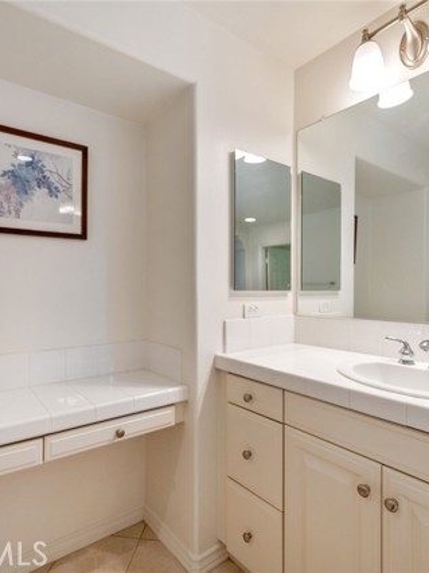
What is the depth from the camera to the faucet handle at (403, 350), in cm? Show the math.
Opposite edges: (385, 336), (414, 363)
Physical size across the line of sight: about 15.3 cm
Apparent size = sqrt((414 - 385)^2 + (363 - 336)^2) = 40 px
Focal length: about 330 px
Distance = focal length * physical size / apparent size = 330 * 15.3 / 40 = 126.2 cm
